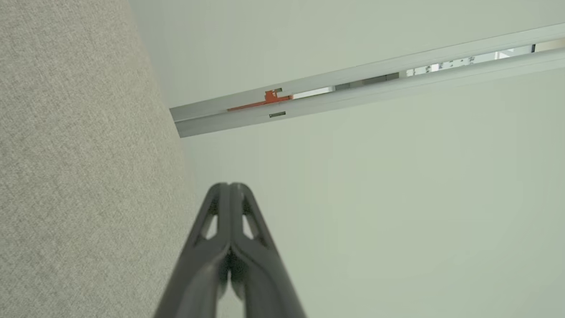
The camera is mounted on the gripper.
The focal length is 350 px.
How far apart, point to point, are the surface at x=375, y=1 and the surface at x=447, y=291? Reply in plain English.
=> The distance of the surface at x=375, y=1 from the surface at x=447, y=291 is about 83.4 cm.
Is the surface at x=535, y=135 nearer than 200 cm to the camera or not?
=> yes
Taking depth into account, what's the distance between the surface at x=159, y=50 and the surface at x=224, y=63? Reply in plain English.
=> The estimated distance from the surface at x=224, y=63 to the surface at x=159, y=50 is 13.6 cm.
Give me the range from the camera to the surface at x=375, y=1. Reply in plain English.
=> The surface at x=375, y=1 has a depth from the camera of 68.1 cm.
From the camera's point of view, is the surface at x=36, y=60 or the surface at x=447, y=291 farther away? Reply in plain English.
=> Ranking the surface at x=447, y=291 and the surface at x=36, y=60 by depth, the farther comes out as the surface at x=447, y=291.
